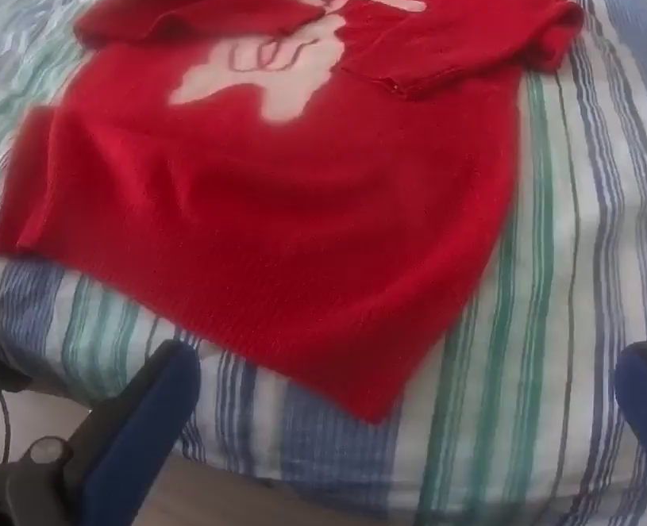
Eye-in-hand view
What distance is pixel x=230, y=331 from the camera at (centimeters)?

Estimated at 23.1cm.

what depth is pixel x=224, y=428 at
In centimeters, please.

The depth is 23.1cm.

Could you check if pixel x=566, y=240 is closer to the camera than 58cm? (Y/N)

Y

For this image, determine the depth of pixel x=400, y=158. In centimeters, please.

Roughly 27.2cm from the viewpoint.

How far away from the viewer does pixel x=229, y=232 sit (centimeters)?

That's 24.9cm.

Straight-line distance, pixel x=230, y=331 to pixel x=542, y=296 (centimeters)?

Just about 15.5cm.

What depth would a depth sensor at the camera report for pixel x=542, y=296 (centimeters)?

About 22.9cm from the camera.

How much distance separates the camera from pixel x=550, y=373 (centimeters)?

It's roughly 21.4cm from the lens.

